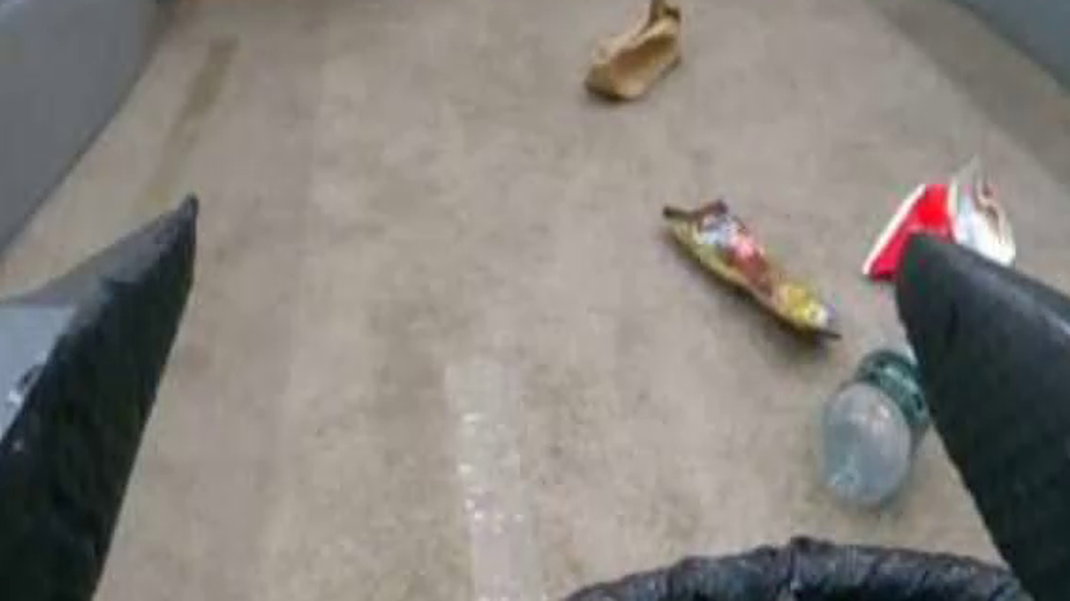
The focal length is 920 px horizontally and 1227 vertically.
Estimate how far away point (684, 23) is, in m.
1.339
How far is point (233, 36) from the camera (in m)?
1.390
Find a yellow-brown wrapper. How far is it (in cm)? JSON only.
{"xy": [749, 269], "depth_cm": 85.0}
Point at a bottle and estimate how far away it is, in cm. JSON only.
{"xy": [873, 432], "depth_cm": 60.6}
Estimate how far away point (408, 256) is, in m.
0.914
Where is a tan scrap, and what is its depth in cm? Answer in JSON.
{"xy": [637, 51], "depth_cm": 117.0}
